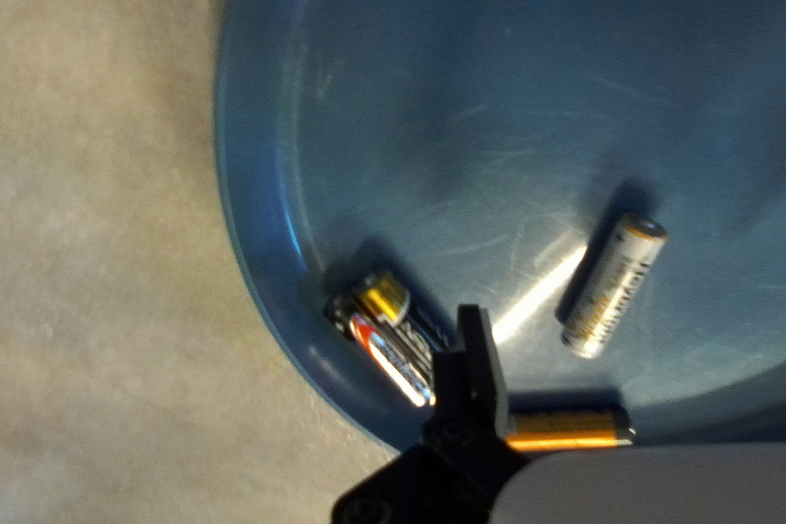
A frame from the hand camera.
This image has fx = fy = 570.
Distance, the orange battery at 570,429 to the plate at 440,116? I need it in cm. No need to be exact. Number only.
13
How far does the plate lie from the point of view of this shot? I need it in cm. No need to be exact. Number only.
16
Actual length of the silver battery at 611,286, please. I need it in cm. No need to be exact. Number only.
5
